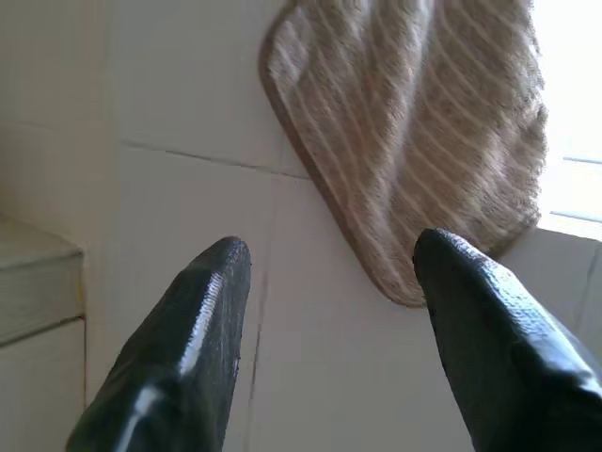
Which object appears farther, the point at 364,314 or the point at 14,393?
the point at 14,393

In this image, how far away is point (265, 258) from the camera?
27.8 cm

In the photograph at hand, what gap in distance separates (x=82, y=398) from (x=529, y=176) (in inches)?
18.55

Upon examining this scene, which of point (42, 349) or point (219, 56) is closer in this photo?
point (219, 56)

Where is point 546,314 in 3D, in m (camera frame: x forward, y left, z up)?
(0.063, -0.041, -0.015)

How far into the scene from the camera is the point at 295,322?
0.897 ft

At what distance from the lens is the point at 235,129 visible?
0.276 meters

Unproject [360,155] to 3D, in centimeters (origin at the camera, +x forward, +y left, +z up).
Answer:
(22.3, -3.6, 3.8)

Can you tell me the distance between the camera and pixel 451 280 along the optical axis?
0.261 feet

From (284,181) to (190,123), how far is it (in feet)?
0.315

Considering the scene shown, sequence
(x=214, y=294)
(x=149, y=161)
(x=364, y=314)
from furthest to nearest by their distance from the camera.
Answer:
(x=149, y=161), (x=364, y=314), (x=214, y=294)

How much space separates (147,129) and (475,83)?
25.2 centimetres

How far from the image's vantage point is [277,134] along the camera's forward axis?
25.9cm

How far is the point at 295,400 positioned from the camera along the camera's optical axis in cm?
28.3

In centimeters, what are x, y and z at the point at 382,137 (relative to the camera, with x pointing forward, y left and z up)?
(21.9, -4.7, 4.9)

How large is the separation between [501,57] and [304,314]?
201mm

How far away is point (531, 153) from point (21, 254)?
40.7 cm

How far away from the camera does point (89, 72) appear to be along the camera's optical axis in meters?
0.348

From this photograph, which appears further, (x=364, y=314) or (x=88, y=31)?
(x=88, y=31)

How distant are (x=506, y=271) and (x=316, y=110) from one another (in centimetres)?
17.7

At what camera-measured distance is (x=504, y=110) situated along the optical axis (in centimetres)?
21.0

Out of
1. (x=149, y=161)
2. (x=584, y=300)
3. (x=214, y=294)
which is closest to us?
(x=214, y=294)

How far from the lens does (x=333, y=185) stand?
0.230 meters
